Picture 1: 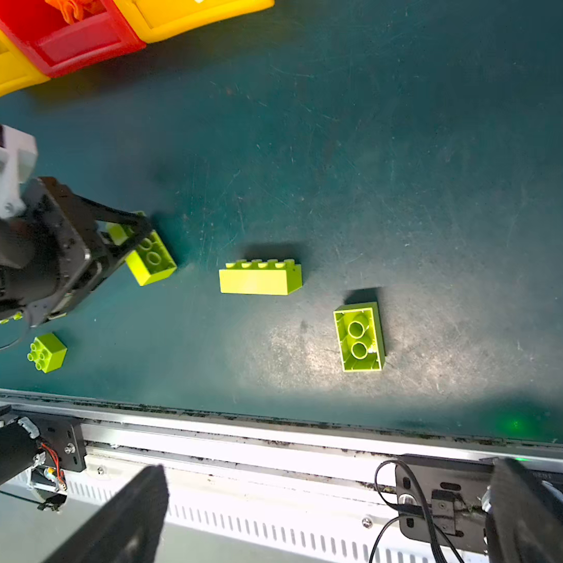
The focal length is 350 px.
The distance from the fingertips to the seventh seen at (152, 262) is 29.9 centimeters.
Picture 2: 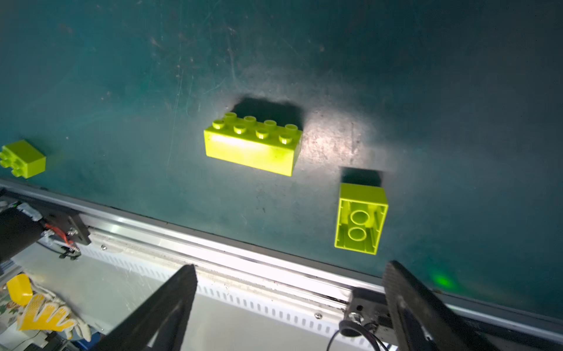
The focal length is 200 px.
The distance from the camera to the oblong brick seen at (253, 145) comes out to 12.6 centimeters.
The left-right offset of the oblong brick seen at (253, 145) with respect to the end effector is 1.7 centimeters left.
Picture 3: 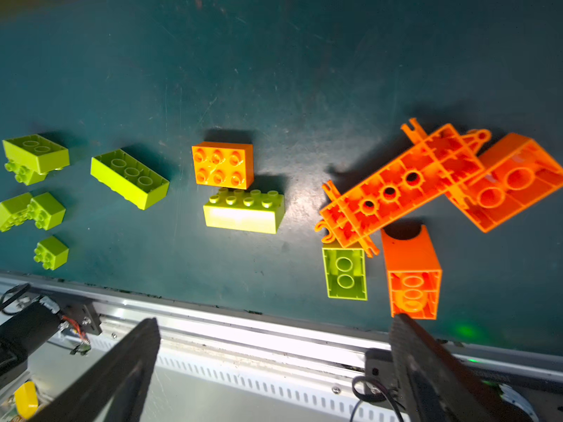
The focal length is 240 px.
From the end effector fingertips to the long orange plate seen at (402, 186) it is 13.0 centimeters.
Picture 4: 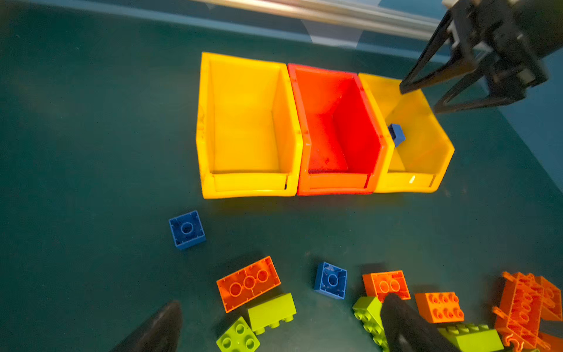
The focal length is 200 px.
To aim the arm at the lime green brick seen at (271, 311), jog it 0.5 centimeters left and 10.9 centimeters down.
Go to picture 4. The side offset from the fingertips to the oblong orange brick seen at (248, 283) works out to 3.1 centimeters left.
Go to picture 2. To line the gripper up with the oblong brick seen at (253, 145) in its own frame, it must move 4.0 centimeters up.
